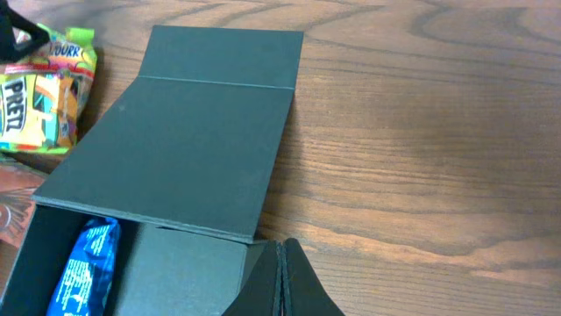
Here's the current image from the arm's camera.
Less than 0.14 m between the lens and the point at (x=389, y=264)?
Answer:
No
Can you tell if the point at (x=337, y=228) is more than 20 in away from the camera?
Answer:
No
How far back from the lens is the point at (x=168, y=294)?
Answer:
I'd estimate 284 mm.
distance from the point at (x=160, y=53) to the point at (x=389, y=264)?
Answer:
roughly 357 mm
